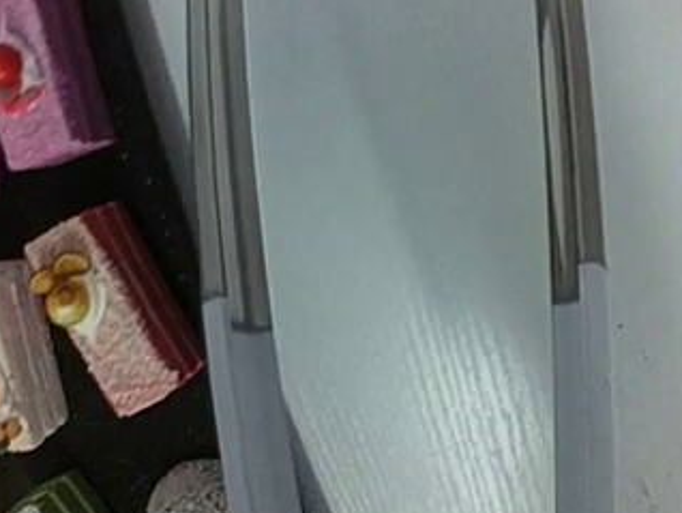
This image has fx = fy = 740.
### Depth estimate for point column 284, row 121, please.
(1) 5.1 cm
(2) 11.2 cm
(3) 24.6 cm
(3)

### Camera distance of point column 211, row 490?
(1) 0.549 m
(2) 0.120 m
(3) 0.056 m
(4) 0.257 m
(4)

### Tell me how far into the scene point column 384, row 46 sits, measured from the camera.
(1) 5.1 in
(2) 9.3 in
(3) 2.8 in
(2)

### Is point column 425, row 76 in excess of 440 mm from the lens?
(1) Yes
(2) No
(2)

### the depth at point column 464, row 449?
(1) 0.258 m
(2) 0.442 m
(1)

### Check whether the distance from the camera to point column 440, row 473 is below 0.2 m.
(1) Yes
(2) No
(2)

